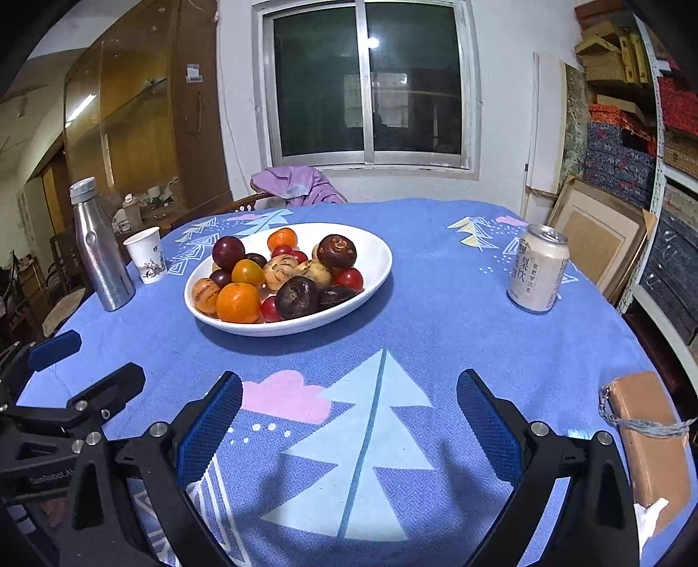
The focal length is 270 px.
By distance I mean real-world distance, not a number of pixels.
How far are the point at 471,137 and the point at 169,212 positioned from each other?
1609 mm

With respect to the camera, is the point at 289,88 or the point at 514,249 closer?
the point at 514,249

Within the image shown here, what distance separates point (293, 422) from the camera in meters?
0.18

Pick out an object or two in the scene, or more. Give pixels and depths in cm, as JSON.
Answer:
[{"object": "can", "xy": [539, 268], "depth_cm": 23.5}]

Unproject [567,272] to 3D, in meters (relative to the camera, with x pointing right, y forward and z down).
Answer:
(0.346, 0.325, -0.039)

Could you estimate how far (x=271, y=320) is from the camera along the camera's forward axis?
252 millimetres

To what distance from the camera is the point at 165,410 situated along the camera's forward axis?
0.597 ft

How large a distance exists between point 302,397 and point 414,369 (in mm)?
95

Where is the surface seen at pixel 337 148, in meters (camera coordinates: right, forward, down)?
(-0.076, 1.361, -0.842)

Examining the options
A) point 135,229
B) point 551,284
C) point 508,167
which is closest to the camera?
point 551,284

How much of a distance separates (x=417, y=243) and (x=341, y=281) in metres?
0.19

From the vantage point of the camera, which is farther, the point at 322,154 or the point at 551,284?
the point at 322,154

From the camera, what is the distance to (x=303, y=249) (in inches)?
15.92

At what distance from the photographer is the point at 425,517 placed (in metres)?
0.12

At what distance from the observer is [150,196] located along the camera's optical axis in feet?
4.02

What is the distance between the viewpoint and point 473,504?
117mm

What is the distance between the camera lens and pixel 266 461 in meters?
0.15

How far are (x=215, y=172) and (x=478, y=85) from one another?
1468 millimetres
